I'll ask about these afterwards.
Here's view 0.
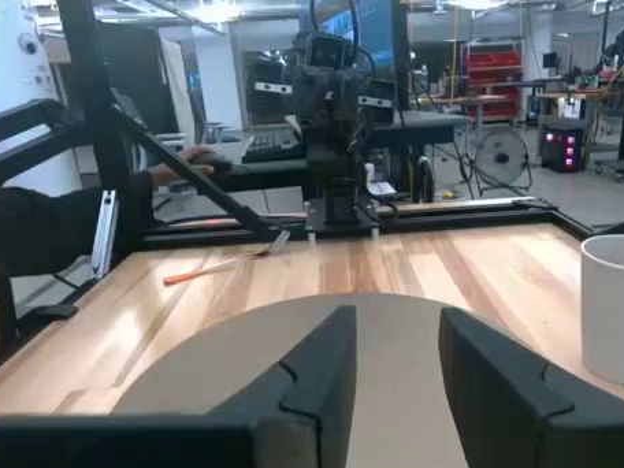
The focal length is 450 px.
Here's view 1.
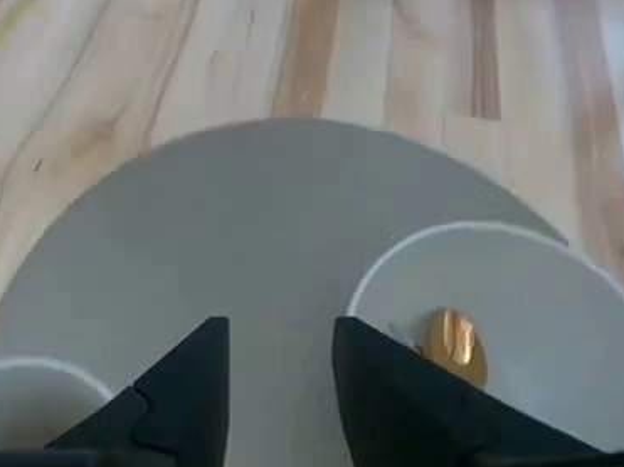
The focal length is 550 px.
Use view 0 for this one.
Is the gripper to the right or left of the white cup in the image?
left
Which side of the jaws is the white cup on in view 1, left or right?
left
